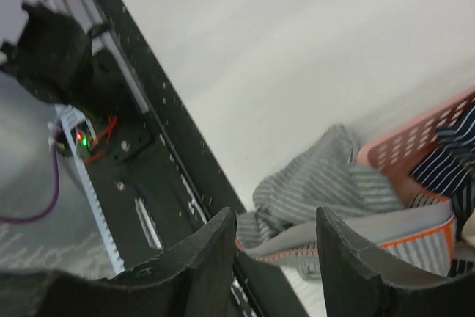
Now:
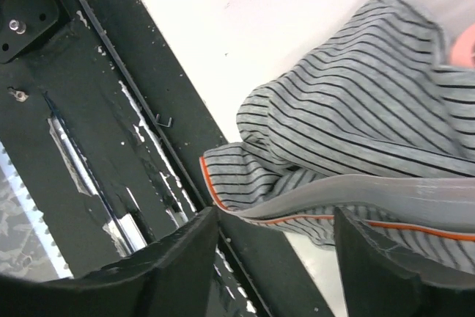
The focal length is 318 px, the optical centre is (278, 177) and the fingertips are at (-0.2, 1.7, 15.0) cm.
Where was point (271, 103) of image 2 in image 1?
[272, 186]
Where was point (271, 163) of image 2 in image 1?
[273, 223]
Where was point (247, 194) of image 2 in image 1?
[258, 242]
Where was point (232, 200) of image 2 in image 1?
[248, 244]
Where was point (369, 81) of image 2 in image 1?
[324, 171]
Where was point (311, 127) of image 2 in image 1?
[293, 197]
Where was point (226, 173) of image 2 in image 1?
[245, 228]
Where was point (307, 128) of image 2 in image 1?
[291, 198]
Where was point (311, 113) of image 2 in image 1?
[294, 190]
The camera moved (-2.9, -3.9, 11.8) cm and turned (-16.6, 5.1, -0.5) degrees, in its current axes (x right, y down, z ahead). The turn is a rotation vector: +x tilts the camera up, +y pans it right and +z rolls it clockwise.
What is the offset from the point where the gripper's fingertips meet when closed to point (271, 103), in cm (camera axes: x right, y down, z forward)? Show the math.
Same point in image 1: (272, 186)
Lens distortion: small
Corrected for the turn = (272, 186) rotated by (16.6, -5.1, 0.5) degrees = (243, 91)
Disparity in x = 243 - 271 = -28 px
Pixels from centre = 243 - 278 = -35 px
Depth = (focal length * move right - pixels from centre * move ahead) / disparity = (318 * (-2.9) - (-35) * 11.8) / (-28) = (-922.2 - (-413)) / (-28) = -509.2 / (-28) = 18.2 cm
Right of the camera = (x - centre x) * depth / focal length = (271 - 278) * 18.2 / 318 = -0.4 cm
Down from the camera = (y - centre y) * depth / focal length = (103 - 177) * 18.2 / 318 = -4.2 cm
From the fingertips = (right, down, depth) - fingertips = (-0.4, -4.2, 18.2) - (-0.2, 1.7, 15.0) = (-0.2, -5.9, 3.2) cm
Between the fingers? no
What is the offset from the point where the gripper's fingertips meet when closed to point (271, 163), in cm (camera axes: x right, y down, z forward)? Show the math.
Same point in image 1: (273, 223)
Lens distortion: small
Corrected for the turn = (273, 223) rotated by (16.6, -5.1, 0.5) degrees = (244, 130)
Disparity in y = 130 - 163 = -33 px
Pixels from centre = 130 - 177 = -47 px
Depth = (focal length * move down - pixels from centre * move ahead) / disparity = (318 * (-3.9) - (-47) * 11.8) / (-33) = (-1240.2 - (-554.6)) / (-33) = -685.6 / (-33) = 20.8 cm
Right of the camera = (x - centre x) * depth / focal length = (271 - 278) * 20.8 / 318 = -0.5 cm
Down from the camera = (y - centre y) * depth / focal length = (163 - 177) * 20.8 / 318 = -0.9 cm
From the fingertips = (right, down, depth) - fingertips = (-0.5, -0.9, 20.8) - (-0.2, 1.7, 15.0) = (-0.3, -2.6, 5.8) cm
Between the fingers? no
